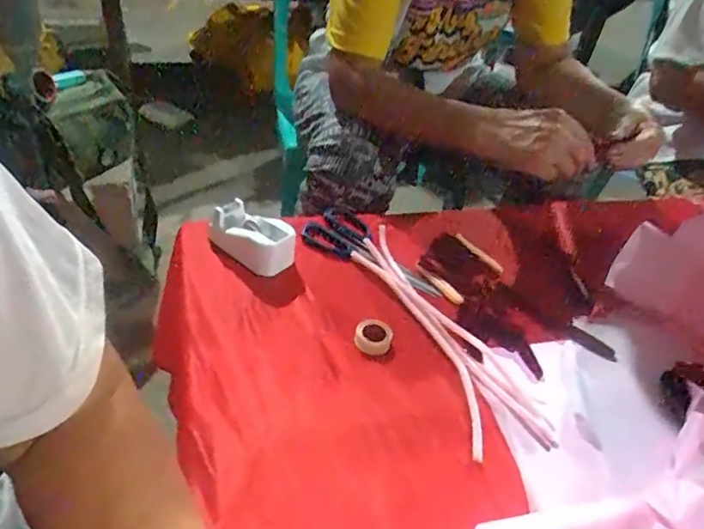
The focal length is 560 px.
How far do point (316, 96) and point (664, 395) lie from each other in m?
0.648

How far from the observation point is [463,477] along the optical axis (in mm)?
449

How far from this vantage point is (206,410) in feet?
1.571

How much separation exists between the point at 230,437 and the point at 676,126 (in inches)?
38.69

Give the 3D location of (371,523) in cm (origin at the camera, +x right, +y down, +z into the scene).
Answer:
(1.4, 19.4, 41.8)

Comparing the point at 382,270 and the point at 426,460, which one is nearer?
the point at 426,460

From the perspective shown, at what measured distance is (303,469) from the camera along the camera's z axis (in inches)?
17.83

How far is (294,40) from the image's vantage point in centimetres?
101.1

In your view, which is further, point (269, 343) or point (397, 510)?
point (269, 343)

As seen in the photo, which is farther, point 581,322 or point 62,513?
point 581,322

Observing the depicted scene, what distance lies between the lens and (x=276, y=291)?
23.37 inches

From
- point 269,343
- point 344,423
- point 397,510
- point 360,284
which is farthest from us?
point 360,284

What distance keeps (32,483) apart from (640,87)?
120.0 cm

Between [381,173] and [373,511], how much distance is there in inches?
17.14

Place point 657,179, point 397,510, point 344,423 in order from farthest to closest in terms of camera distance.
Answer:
point 657,179 → point 344,423 → point 397,510

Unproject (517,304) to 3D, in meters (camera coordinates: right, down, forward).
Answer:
(0.173, 0.042, 0.585)

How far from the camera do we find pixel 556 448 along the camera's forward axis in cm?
47.0

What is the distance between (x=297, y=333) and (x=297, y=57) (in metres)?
0.647

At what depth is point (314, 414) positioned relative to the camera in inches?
19.36

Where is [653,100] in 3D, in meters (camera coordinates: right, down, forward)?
(0.561, -0.306, 1.037)

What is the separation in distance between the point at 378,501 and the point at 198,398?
176mm

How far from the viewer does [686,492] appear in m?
0.367

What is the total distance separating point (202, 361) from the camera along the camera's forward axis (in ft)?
1.697
